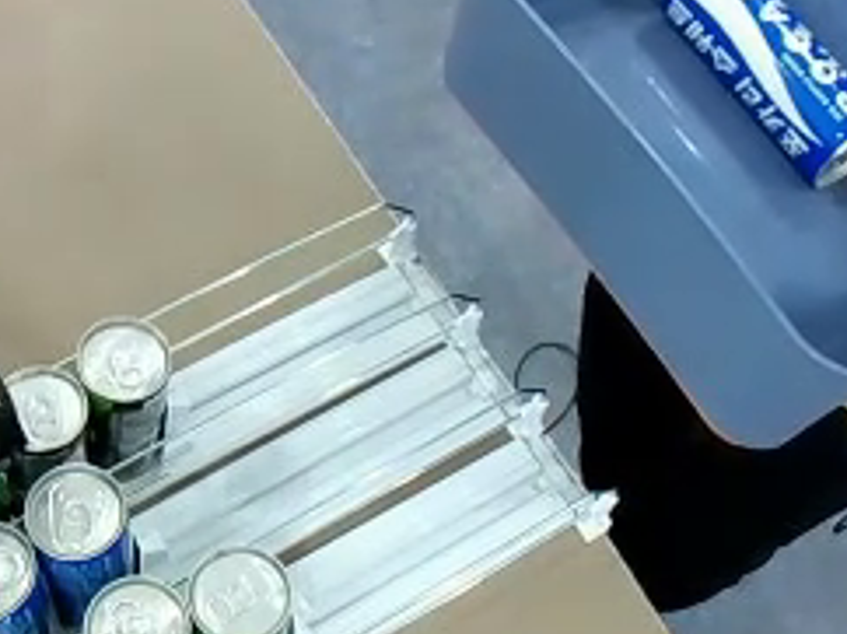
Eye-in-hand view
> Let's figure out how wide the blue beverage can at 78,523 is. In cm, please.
4.7 centimeters
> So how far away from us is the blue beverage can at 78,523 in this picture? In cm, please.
61.6 centimeters
